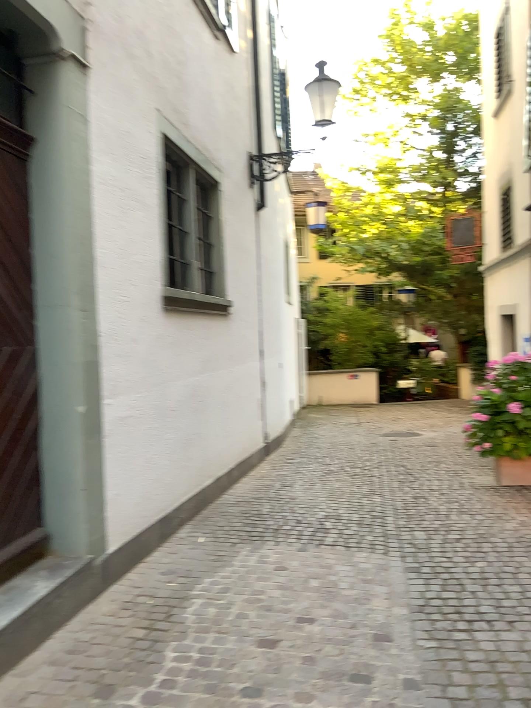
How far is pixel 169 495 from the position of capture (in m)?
4.54

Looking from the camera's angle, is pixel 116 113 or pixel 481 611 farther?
pixel 116 113

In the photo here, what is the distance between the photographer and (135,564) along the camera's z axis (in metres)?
3.66

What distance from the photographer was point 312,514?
483 centimetres

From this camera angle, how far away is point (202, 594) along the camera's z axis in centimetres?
322

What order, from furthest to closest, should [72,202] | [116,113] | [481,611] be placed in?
[116,113] > [72,202] > [481,611]

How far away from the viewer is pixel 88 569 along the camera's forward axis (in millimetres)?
3219

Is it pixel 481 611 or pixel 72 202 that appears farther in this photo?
pixel 72 202

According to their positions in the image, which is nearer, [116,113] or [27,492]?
[27,492]

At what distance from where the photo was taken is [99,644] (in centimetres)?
267

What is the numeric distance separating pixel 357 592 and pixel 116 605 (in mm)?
1295

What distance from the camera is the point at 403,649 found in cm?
264

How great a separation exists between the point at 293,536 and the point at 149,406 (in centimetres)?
140

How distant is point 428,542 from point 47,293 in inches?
117

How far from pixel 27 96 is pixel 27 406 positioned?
163 cm

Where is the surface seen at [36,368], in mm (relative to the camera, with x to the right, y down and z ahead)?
(-1227, 116, 3178)

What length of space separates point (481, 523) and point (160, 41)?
453cm

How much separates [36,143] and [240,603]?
104 inches

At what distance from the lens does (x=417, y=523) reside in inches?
180

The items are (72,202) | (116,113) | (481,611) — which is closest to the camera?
(481,611)

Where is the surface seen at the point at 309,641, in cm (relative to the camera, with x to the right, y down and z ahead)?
(21, 135, 270)

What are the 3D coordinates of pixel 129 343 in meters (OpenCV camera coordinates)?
(-0.89, -0.02, 3.94)

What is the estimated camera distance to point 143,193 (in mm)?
4242
